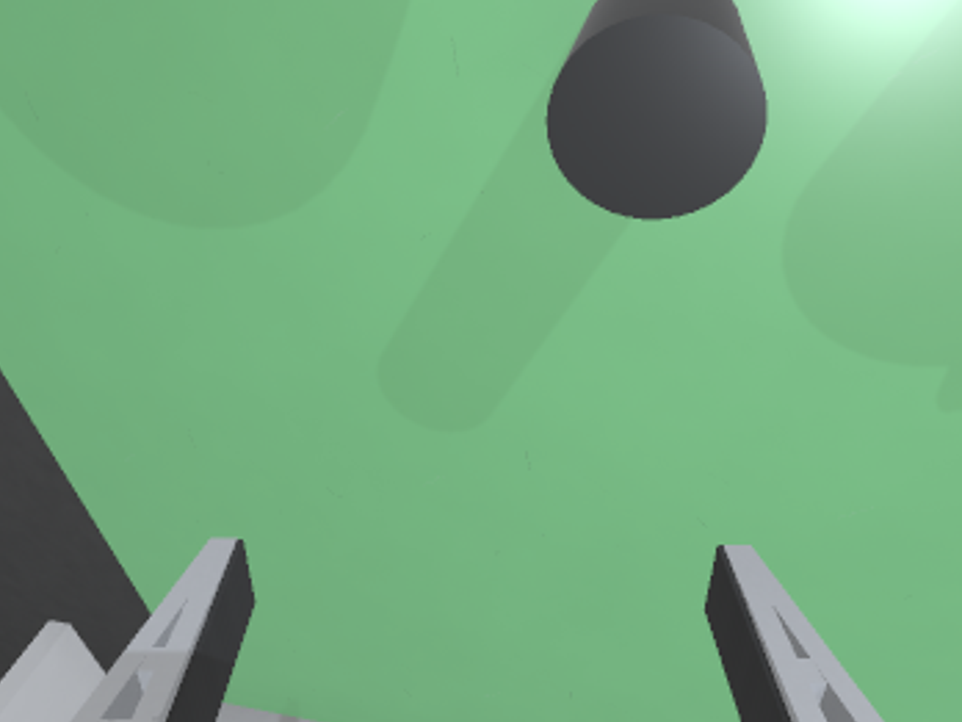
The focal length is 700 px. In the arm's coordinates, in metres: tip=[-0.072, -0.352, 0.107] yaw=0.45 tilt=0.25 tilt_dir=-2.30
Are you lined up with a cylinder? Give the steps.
Cylinder: pixel (659, 98)
Going straight down, the gripper lands at: (593, 149)
Offset right in the image ≈ 0.017 m
Offset up in the image ≈ 0.040 m
Image right, in the arm's axes = (cos(yaw), sin(yaw)) = (cos(0.45), sin(0.45)) = (0.900, 0.435)
Image up, in the arm's axes = (-sin(yaw), cos(yaw)) = (-0.435, 0.900)
Move = offset right · image right + offset up · image up = 0.017 · (0.900, 0.435) + 0.040 · (-0.435, 0.900) = (-0.002, 0.043) m
New position = tip + move = (-0.072, -0.352) + (-0.002, 0.043) = (-0.074, -0.309) m
Length of the move = √((-0.002)² + 0.043²) = 0.043 m
Lined up (within 0.02 m)? 0.043 ≥ 0.02, so no
